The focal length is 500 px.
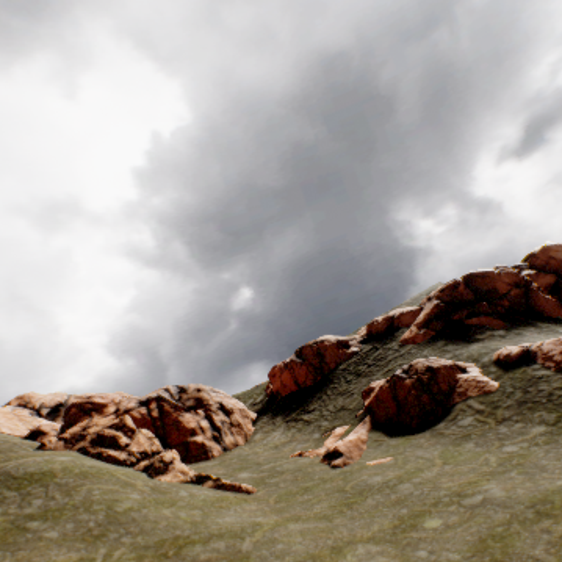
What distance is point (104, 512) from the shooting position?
16211mm

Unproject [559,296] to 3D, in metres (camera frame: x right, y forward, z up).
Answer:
(23.69, 41.12, -1.55)

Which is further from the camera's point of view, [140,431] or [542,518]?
[140,431]

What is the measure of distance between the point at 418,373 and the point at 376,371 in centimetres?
683

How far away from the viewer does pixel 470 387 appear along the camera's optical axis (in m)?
25.0

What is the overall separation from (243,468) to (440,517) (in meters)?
13.4

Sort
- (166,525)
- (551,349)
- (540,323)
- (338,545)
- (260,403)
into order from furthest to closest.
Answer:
(260,403), (540,323), (551,349), (166,525), (338,545)

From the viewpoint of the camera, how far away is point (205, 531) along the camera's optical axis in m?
15.4

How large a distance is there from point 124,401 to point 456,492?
23725mm

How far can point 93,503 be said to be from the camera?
16.9 metres

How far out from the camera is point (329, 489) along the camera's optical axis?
19.3 metres

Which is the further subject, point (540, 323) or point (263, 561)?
point (540, 323)

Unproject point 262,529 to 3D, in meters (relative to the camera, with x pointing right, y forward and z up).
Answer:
(-0.58, 15.16, -7.98)

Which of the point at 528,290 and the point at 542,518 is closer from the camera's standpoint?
the point at 542,518

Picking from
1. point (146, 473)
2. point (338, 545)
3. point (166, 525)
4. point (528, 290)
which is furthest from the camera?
point (528, 290)

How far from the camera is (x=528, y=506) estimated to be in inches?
525

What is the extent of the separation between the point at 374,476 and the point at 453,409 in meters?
6.87

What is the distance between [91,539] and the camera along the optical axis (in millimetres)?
14753

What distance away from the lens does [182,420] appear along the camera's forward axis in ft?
104

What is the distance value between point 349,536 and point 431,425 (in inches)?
437

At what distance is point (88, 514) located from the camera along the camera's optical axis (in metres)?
16.1

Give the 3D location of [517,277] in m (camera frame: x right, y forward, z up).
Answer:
(16.93, 34.96, 0.01)

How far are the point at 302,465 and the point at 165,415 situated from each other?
11.5 m
